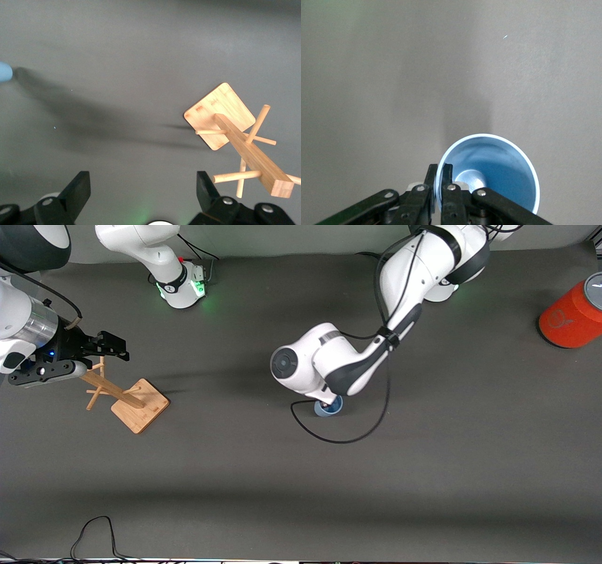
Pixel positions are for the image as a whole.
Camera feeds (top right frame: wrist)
The camera sees the spot at (447,54) at a depth of thirty centimetres.
Out of the spot at (314,66) and the cup seen at (498,164), the one further from the camera is the spot at (314,66).
In this photo, of the spot at (438,201) and the spot at (524,151), the one closer to the camera is the spot at (438,201).
From the lens, the spot at (465,169) is about twenty-two centimetres away.
The actual distance between the cup seen at (498,164) and the spot at (542,61) is close to nineteen centimetres.
